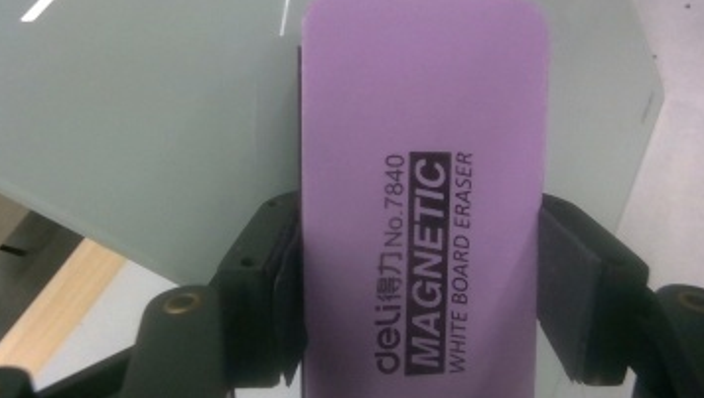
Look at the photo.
Pixel (x=639, y=357) from the purple magnetic whiteboard eraser at (x=422, y=205), distance? 0.042 metres
The purple magnetic whiteboard eraser at (x=422, y=205) is how far from the camera? 0.075 metres
Pixel (x=178, y=32) is how far from the camera? 0.092 metres
What is the Euclidean distance between pixel (x=178, y=32) and pixel (x=673, y=239)? 0.230 metres
What's the distance to pixel (x=639, y=357) from the camera position? 0.065 metres
From this vantage point, how far off is pixel (x=326, y=18)? 0.074 metres
